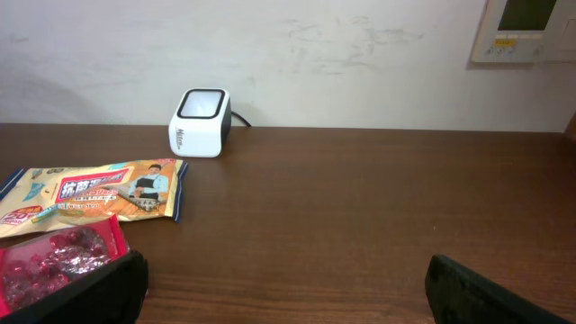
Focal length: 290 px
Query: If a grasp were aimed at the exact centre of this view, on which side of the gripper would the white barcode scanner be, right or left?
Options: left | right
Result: left
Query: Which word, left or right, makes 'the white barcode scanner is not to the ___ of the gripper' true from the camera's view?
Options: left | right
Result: right
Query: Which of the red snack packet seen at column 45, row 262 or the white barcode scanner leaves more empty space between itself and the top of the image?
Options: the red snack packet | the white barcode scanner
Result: the red snack packet
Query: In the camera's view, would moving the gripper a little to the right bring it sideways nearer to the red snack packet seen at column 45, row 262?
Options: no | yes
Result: no
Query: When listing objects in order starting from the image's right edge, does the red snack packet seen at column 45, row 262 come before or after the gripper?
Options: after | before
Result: after
